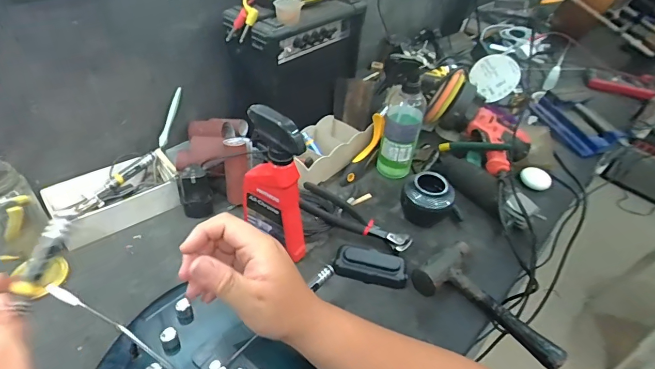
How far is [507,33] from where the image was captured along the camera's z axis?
4.832 ft

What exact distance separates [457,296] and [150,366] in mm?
412

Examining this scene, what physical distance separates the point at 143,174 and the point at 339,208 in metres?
0.34

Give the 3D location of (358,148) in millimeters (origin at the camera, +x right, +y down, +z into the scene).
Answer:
(60, -69, 777)

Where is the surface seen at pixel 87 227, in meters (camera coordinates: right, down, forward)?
(-0.355, 0.064, 0.601)

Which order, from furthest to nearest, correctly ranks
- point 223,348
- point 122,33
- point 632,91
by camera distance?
point 632,91 → point 122,33 → point 223,348

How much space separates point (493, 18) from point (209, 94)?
4.045ft

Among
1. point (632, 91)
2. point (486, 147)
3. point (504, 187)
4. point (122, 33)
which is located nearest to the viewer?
point (122, 33)

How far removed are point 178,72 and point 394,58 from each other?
36.9 cm

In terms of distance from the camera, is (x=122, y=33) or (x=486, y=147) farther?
(x=486, y=147)

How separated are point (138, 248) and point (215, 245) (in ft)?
0.93

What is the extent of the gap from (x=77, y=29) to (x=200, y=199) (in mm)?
287

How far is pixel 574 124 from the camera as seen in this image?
3.160 feet

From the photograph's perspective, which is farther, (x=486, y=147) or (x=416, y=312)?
(x=486, y=147)

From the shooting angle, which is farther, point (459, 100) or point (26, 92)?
point (459, 100)

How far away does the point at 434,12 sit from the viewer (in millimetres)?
1230

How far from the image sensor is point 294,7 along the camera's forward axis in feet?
2.05

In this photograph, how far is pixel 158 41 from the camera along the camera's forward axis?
0.65m

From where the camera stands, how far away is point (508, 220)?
2.262 feet

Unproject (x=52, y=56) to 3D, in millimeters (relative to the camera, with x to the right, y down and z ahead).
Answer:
(-370, -172, 547)

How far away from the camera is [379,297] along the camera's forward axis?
1.904ft

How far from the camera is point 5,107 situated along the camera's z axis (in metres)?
0.54

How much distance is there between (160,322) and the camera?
1.643 ft
